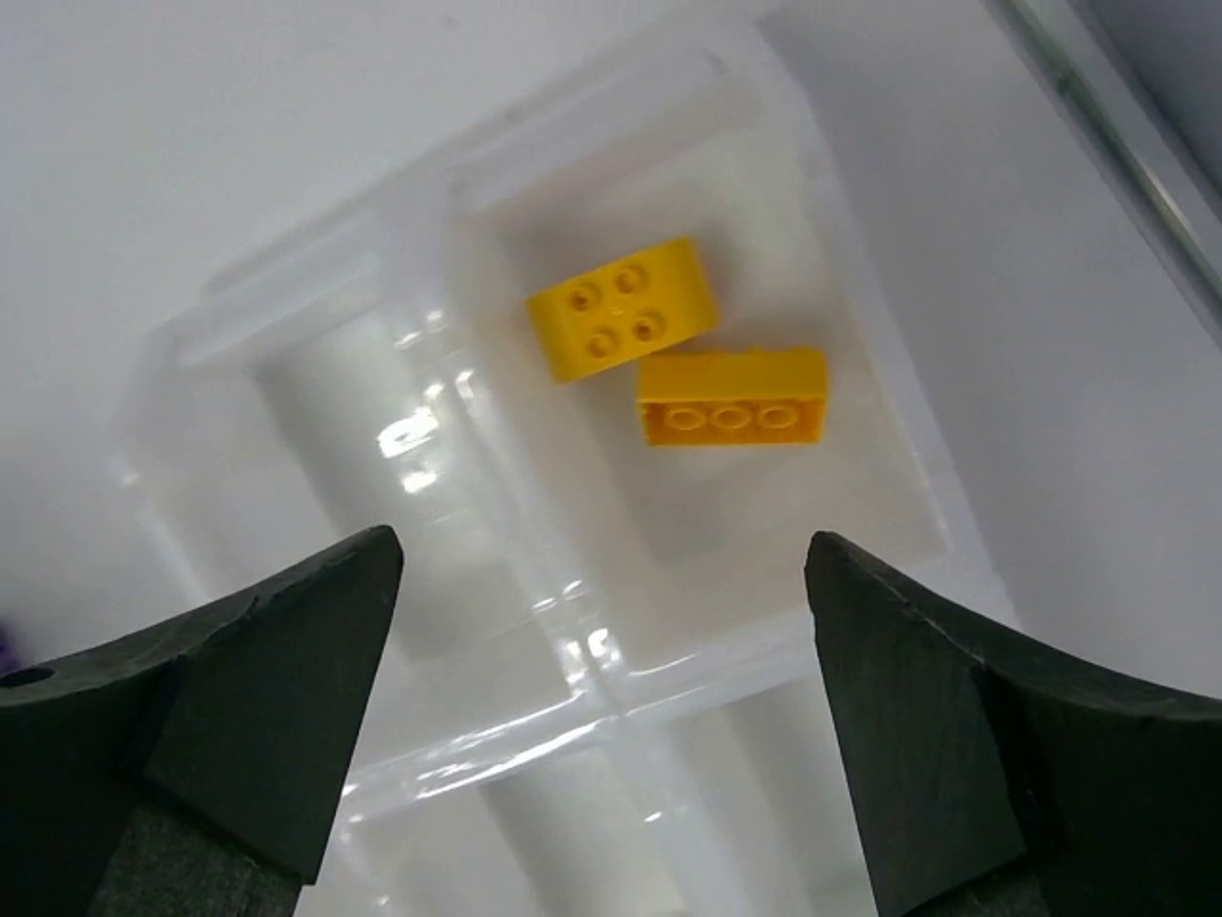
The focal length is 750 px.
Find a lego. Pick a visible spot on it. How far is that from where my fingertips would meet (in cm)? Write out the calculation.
Where the fingertips would meet: pixel (599, 547), depth ~ 14.9 cm
Lego: pixel (646, 300), depth ~ 24.2 cm
Forward = object depth - fingertip depth = 24.2 - 14.9 = 9.3 cm
Right of the fingertips ~ 1.2 cm
Down from the fingertips ~ -6.8 cm
Straight-line distance = sqrt(forward**2 + right**2 + down**2) = sqrt(9.3**2 + 1.2**2 + (-6.8)**2) = 11.6 cm
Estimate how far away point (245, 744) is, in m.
0.092
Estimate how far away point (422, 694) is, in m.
0.298
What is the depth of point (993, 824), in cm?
7.3
